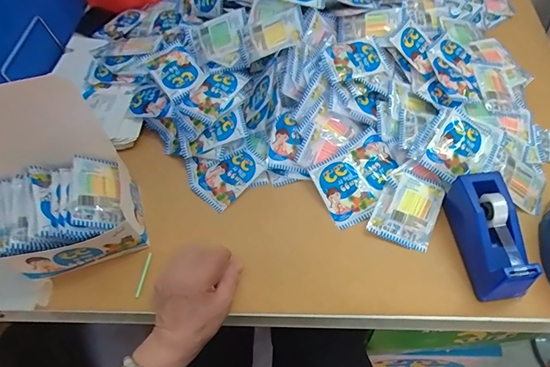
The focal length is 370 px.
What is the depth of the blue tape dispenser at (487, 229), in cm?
46.8
